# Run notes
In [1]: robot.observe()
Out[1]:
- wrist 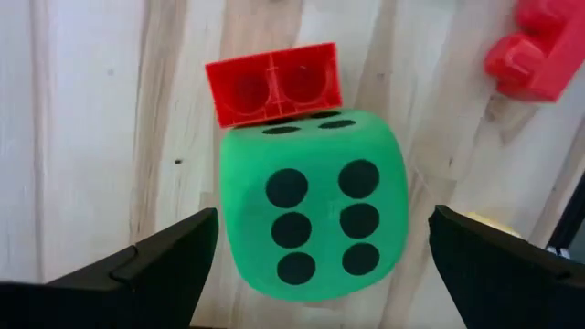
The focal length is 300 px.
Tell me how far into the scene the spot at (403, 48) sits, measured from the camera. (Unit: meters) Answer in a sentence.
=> In this image, the depth of the spot at (403, 48) is roughly 0.181 m.
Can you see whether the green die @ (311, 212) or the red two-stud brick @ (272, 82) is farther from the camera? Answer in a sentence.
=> Between the green die @ (311, 212) and the red two-stud brick @ (272, 82), the more distant from the lens is the red two-stud brick.
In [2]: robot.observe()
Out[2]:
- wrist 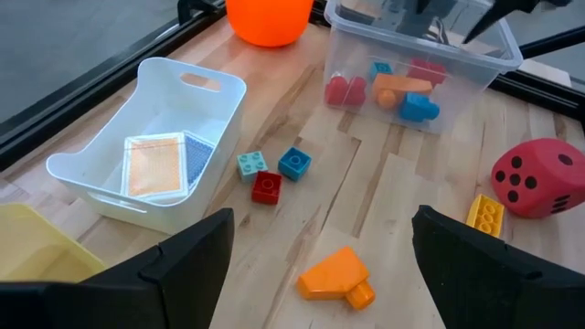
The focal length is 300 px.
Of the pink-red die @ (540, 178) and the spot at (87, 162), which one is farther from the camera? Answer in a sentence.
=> Out of the spot at (87, 162) and the pink-red die @ (540, 178), the one further from the camera is the pink-red die @ (540, 178).
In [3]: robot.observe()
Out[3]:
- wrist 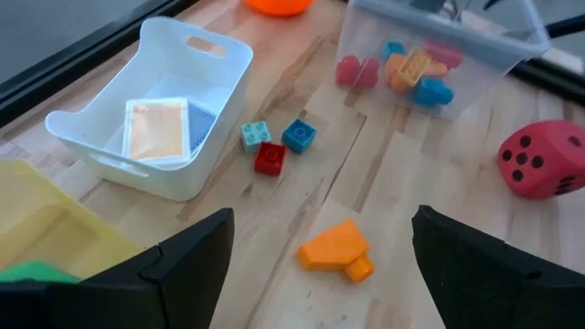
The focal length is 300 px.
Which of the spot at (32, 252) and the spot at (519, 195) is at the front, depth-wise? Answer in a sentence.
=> Comparing how far the spot at (32, 252) and the spot at (519, 195) are from the camera, the nearer is the spot at (32, 252).
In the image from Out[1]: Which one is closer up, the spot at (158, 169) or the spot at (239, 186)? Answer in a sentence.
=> In the depth comparison of the spot at (158, 169) and the spot at (239, 186), the closer one is the spot at (239, 186).
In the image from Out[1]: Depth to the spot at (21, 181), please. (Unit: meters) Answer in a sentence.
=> The spot at (21, 181) appears at a camera distance of 0.181 m.
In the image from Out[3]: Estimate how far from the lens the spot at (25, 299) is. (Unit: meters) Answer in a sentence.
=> The z-distance from the camera to the spot at (25, 299) is 0.035 m.
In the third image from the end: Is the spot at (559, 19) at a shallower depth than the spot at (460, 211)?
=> yes
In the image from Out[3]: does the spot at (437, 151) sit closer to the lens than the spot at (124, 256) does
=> no
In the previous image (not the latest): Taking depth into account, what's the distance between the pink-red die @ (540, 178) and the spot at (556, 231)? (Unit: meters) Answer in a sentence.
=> A straight line from the pink-red die @ (540, 178) to the spot at (556, 231) would be 0.095 m long.
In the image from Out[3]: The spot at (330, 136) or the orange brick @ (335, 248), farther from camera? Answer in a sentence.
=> Of the spot at (330, 136) and the orange brick @ (335, 248), the more distant from the viewpoint is the spot at (330, 136).
